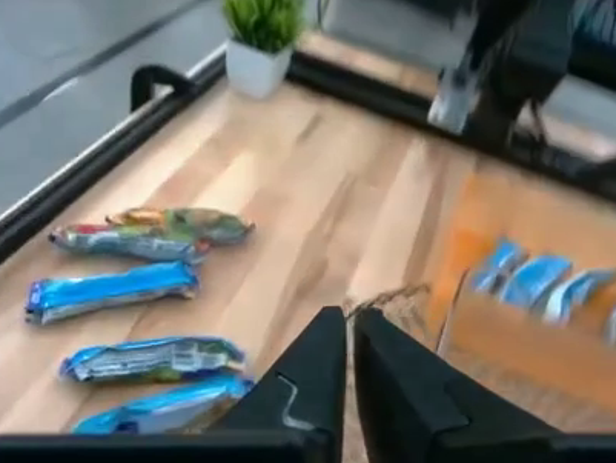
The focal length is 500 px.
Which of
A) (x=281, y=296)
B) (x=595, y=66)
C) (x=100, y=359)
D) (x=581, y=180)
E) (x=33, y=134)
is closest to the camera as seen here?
(x=100, y=359)

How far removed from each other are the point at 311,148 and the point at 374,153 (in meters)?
0.08

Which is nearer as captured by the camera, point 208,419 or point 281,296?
point 208,419

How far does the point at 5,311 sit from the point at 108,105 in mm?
1766

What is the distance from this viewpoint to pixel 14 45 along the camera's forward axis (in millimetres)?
2129

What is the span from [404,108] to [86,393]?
0.53 meters

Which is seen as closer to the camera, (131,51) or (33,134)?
(33,134)

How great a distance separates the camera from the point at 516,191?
52.6 centimetres

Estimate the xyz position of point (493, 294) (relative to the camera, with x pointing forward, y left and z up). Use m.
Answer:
(0.462, -0.172, -0.059)

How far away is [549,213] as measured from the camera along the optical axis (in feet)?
1.72

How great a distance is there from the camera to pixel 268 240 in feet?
1.60

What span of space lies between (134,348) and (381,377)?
12.23 inches

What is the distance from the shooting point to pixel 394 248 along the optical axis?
0.52 m

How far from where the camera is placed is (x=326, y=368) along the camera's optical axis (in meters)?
0.07

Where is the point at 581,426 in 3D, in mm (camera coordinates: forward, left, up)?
(402, -223, -160)

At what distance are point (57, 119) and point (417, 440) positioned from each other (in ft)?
6.79

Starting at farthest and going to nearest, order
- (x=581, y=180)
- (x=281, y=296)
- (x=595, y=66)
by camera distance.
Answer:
(x=595, y=66) → (x=581, y=180) → (x=281, y=296)

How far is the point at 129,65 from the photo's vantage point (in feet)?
7.15

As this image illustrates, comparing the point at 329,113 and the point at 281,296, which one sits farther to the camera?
the point at 329,113

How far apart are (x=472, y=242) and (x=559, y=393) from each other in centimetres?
17.8

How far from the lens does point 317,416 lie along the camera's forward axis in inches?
2.40

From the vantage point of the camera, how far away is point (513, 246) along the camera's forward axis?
513 mm

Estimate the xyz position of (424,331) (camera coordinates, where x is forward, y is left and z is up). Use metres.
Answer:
(0.441, -0.104, -0.089)
